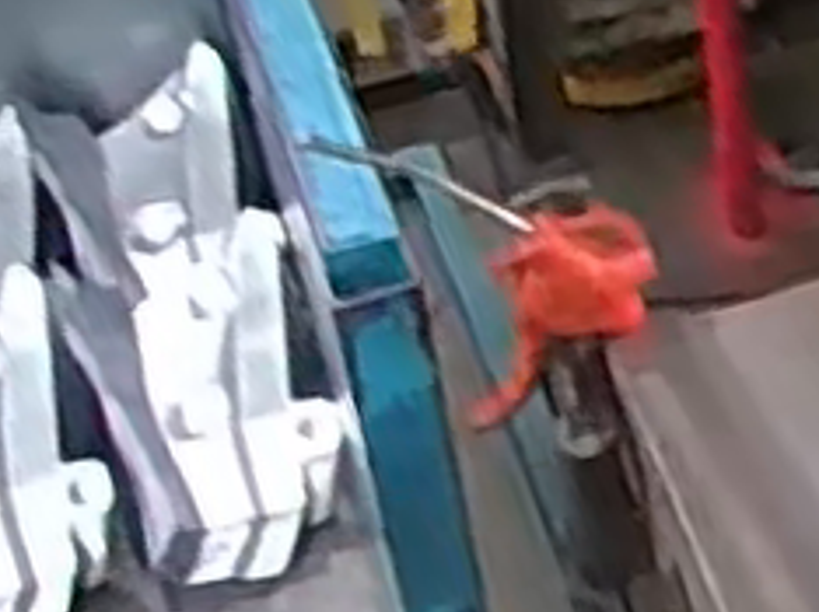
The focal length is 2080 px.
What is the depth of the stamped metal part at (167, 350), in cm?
129.6
